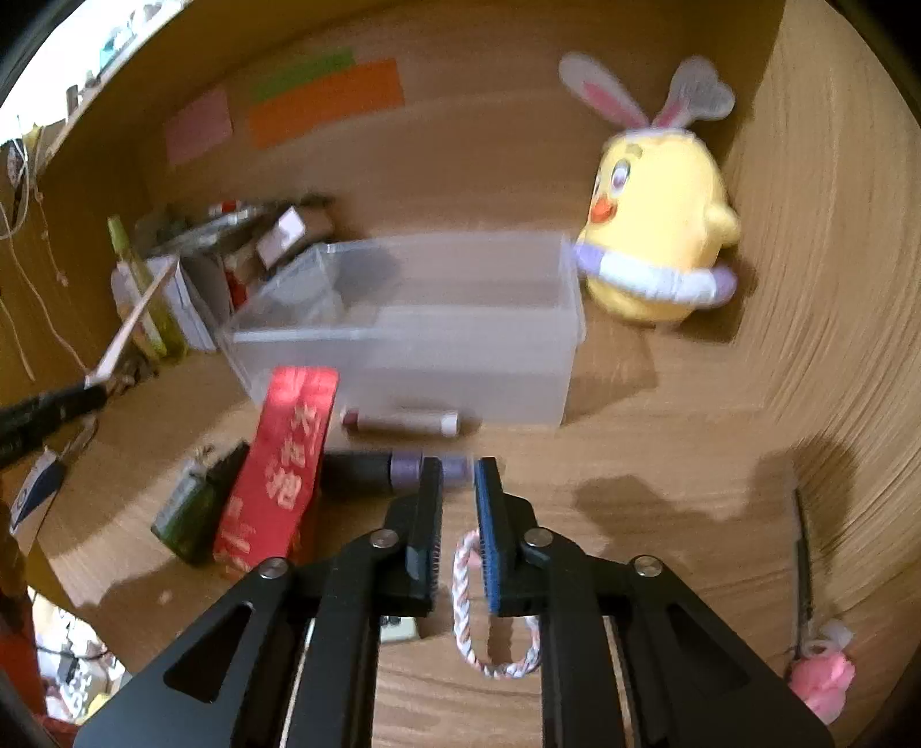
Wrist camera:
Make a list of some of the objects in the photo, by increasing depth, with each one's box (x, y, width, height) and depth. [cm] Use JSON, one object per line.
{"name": "dark green bottle", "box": [151, 441, 98, 124], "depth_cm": 15.5}
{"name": "red packet", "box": [213, 367, 125, 206], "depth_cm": 16.6}
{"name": "yellow chick plush toy", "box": [560, 54, 180, 269], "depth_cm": 20.8}
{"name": "orange sticky note", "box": [248, 59, 157, 89], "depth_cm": 28.5}
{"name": "clear plastic box", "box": [219, 232, 365, 194], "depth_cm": 34.6}

